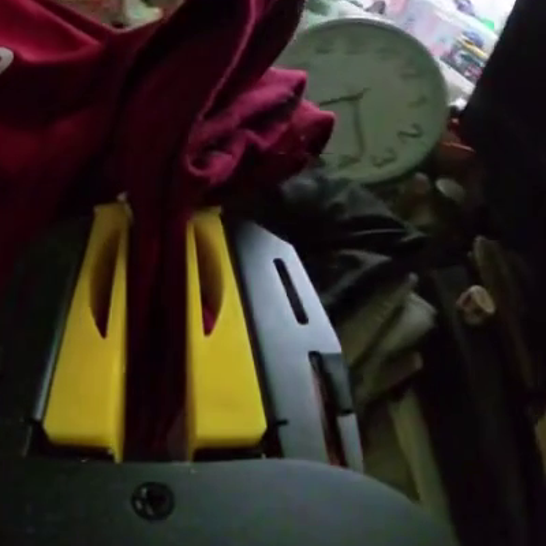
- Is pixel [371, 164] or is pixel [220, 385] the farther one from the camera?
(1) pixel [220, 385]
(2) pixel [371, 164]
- (2) pixel [371, 164]
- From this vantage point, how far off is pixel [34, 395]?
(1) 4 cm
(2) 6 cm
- (2) 6 cm
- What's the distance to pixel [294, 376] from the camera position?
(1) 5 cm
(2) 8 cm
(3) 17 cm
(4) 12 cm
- (2) 8 cm
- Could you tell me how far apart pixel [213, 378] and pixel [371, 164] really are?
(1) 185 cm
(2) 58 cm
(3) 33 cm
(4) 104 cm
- (2) 58 cm
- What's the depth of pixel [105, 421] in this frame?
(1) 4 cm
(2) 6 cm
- (2) 6 cm
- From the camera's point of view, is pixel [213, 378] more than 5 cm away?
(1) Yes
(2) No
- (1) Yes
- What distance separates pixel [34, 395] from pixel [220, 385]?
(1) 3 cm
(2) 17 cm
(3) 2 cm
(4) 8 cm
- (1) 3 cm
